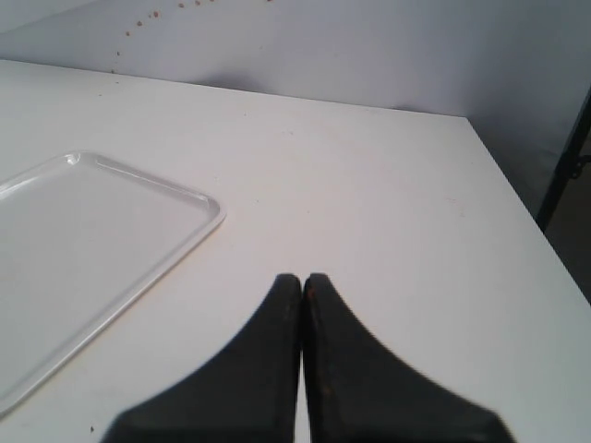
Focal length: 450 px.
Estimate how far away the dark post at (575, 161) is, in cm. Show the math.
Physical size ≈ 4.0 cm
Edges: (561, 156), (584, 165)
Size in pixels = √((584 - 561)² + (165 - 156)²) = 25 px
Depth = focal length × physical size / size in pixels = 450 × 4.0 / 25 = 72.0 cm
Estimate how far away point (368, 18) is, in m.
0.660
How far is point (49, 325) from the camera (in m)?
0.312
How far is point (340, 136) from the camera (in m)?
0.629
